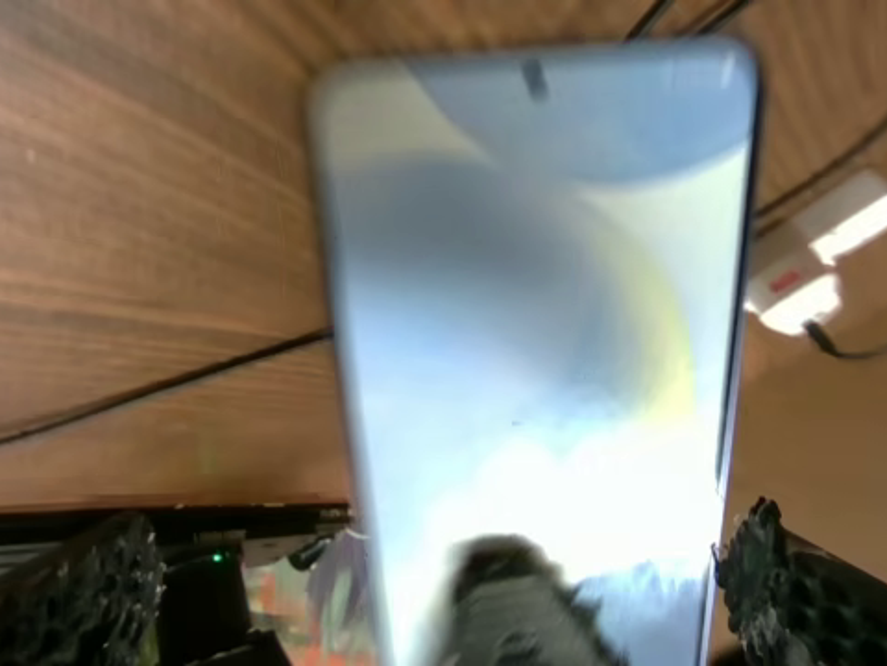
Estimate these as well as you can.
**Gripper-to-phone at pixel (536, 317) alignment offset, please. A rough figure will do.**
Right 2 centimeters, up 3 centimeters

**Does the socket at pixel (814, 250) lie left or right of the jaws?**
Right

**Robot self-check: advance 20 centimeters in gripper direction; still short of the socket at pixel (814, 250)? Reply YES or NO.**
YES

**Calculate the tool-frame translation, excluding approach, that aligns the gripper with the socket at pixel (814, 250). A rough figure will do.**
Right 23 centimeters, down 5 centimeters

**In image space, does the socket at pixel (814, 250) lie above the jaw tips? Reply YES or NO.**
YES

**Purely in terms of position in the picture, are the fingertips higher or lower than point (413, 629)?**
Higher

